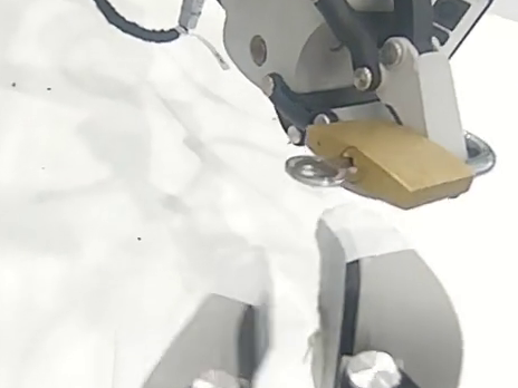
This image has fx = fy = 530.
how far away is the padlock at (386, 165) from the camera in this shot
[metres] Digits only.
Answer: 0.160
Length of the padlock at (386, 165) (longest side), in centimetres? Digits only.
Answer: 5.3
